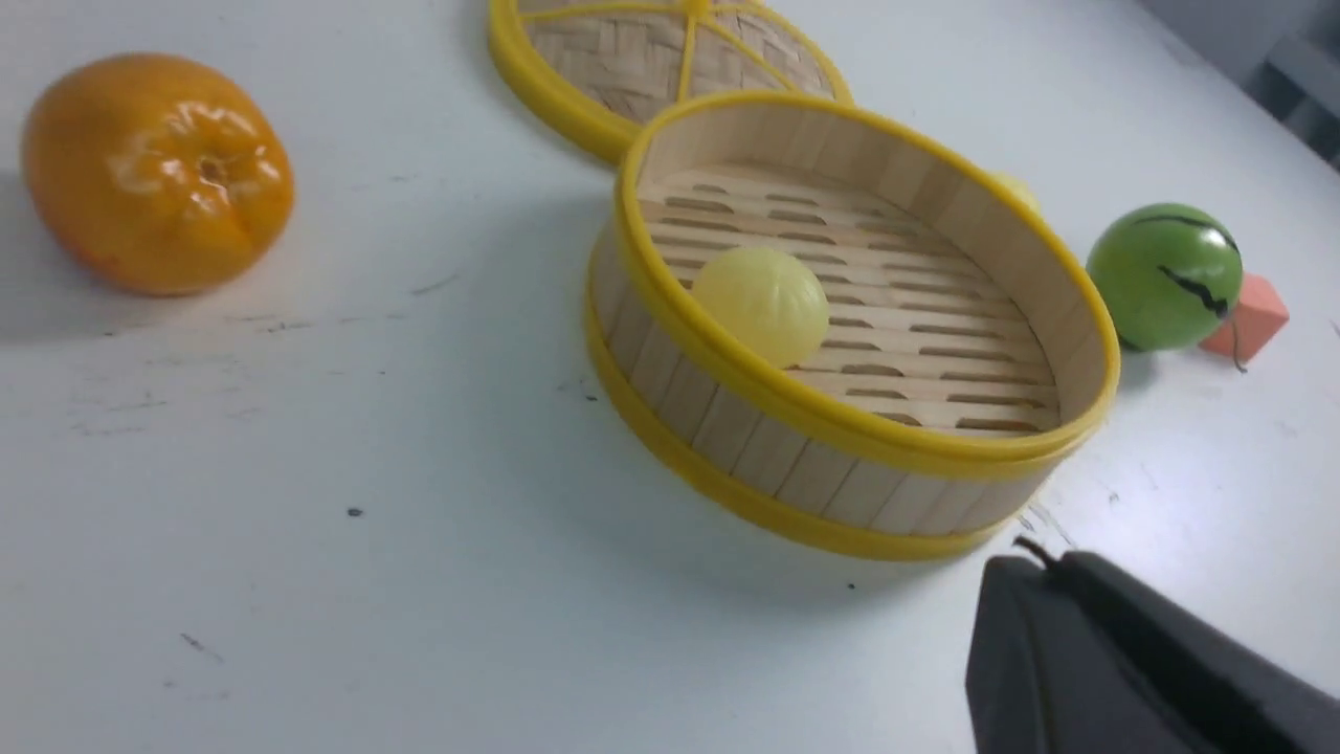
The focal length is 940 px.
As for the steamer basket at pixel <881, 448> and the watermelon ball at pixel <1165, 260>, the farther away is the watermelon ball.
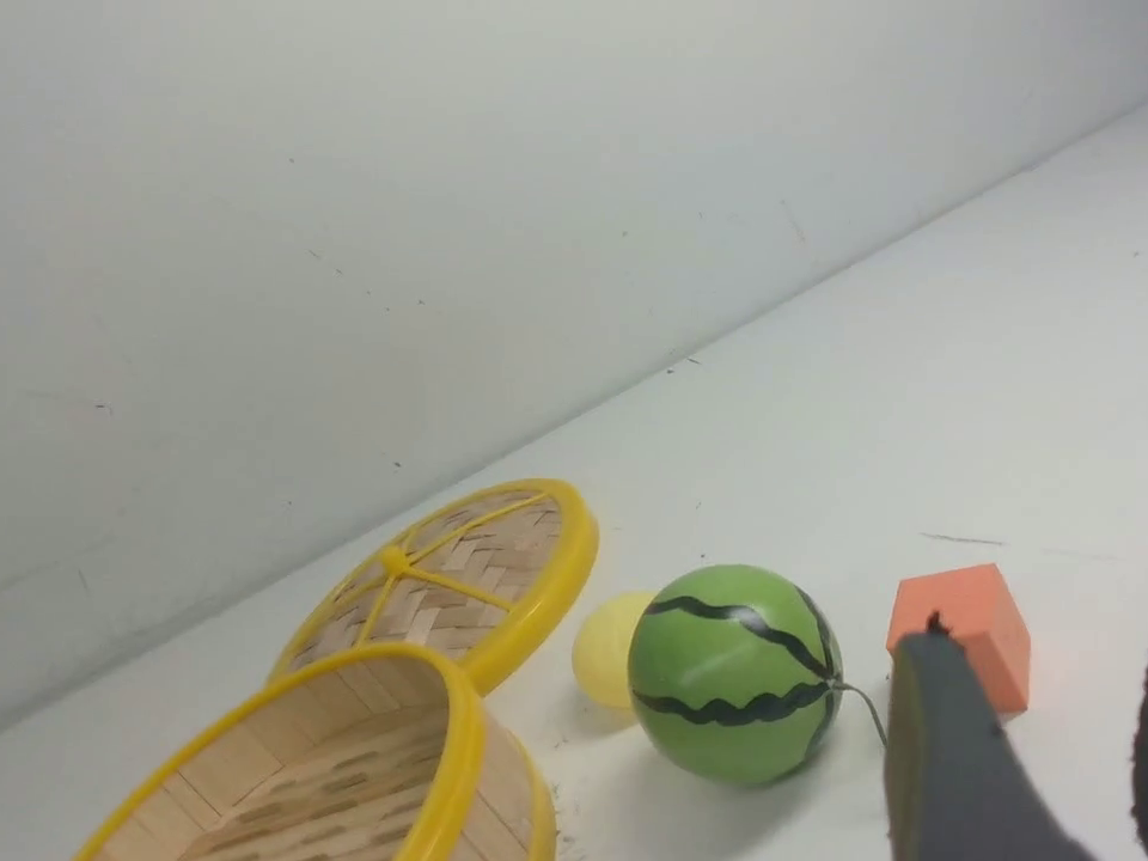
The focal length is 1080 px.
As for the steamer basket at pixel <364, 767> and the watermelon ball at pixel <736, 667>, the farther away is the steamer basket.
